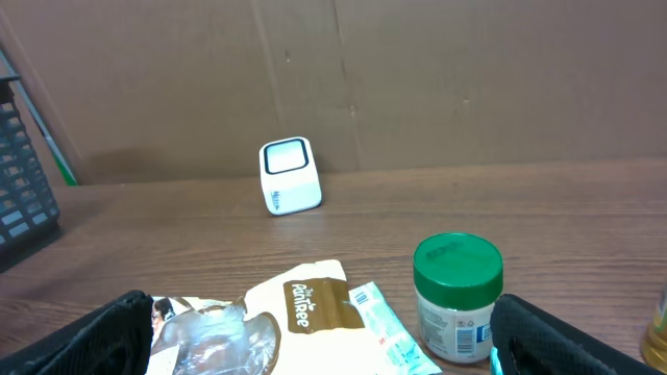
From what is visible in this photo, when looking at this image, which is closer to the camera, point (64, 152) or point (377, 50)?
point (377, 50)

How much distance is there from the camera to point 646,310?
0.916ft

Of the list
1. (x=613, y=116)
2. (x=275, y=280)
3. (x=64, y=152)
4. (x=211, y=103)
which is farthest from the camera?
(x=64, y=152)

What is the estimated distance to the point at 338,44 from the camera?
0.56 m

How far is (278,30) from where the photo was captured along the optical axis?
22.60 inches

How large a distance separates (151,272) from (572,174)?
622mm

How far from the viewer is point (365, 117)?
0.60 m

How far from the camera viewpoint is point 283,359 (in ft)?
0.84

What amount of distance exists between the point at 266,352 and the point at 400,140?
0.44 m

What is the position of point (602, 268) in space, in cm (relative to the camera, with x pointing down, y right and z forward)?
(8.1, 26.7, 32.8)

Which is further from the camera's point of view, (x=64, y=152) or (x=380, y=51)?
(x=64, y=152)

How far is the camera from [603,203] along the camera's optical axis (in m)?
0.42

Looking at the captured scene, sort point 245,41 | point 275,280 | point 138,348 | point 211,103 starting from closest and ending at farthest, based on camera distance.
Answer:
point 138,348
point 275,280
point 245,41
point 211,103

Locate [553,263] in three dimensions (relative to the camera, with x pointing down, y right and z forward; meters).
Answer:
(0.079, 0.230, 0.345)

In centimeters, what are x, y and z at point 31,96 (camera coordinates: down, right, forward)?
(-21.9, -72.9, 81.7)

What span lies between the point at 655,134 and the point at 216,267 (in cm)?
65.1

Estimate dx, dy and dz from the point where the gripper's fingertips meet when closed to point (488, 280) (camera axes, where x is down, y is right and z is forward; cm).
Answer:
(3.0, 10.8, 13.6)

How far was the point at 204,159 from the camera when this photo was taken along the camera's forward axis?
29.60 inches

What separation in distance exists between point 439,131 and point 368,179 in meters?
0.15

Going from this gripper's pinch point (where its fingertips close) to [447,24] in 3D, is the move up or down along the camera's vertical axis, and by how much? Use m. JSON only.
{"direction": "up", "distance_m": 0.275}

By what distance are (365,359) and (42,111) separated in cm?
99.3

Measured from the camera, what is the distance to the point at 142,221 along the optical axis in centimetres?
62.1

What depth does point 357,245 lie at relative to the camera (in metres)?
0.44

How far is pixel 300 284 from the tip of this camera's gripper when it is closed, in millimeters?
241

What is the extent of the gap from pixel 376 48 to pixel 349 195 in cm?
24.2

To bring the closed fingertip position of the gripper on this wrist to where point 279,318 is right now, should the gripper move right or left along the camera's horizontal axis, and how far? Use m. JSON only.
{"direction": "left", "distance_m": 0.043}

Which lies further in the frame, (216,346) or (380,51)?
(380,51)
